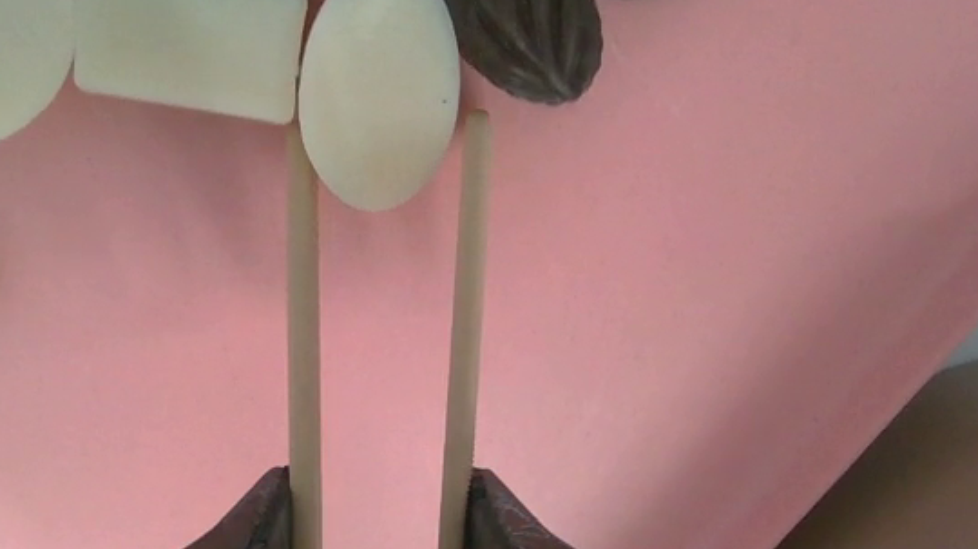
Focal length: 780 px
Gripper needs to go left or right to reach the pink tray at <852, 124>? The answer is right.
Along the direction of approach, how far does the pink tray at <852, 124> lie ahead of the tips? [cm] 5.2cm forward.
